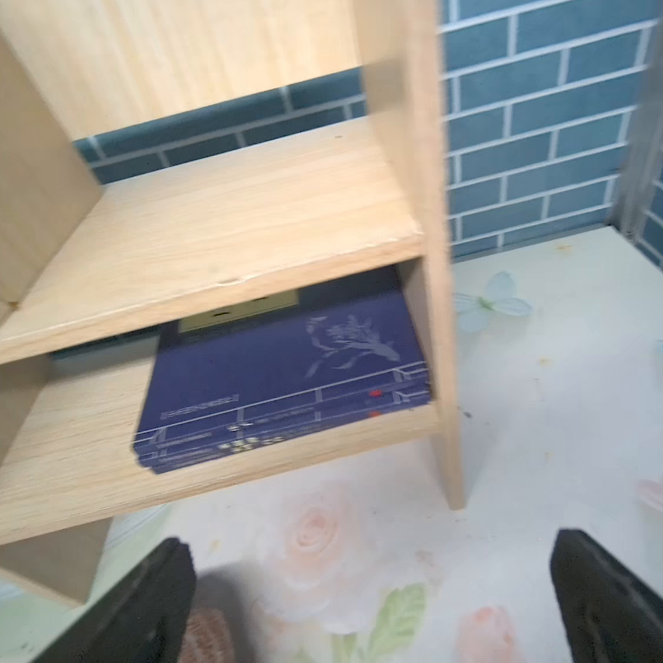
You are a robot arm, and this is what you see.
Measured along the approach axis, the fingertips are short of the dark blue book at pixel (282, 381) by 15.1 centimetres.
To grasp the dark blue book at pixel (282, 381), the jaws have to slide left.
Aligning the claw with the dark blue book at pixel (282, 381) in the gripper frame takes 5.3 centimetres left and 5.9 centimetres down.
